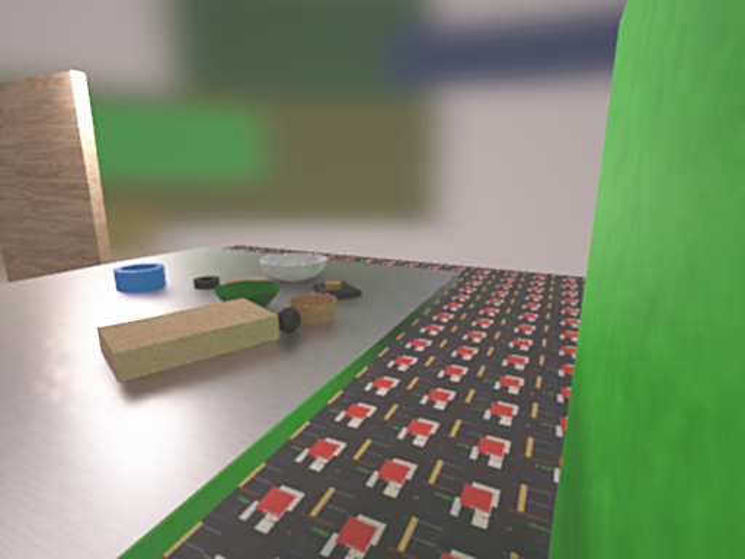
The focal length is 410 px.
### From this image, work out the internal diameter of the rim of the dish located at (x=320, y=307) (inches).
3.3 inches

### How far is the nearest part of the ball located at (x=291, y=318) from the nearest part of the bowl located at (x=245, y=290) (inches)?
3.3 inches

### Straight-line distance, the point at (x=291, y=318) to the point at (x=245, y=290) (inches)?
9.2 inches

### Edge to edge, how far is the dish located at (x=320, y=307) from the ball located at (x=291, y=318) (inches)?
0.7 inches

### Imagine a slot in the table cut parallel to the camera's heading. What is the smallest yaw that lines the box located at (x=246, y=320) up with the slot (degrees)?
48 deg

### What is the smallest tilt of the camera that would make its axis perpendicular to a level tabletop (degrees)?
76 deg

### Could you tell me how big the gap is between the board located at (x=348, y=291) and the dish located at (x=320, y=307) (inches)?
2.5 inches

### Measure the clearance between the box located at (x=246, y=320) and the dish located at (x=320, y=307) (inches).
2.2 inches

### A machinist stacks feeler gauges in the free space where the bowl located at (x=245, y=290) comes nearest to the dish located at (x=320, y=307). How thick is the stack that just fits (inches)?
1.6 inches

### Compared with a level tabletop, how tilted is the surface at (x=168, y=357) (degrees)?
90 deg

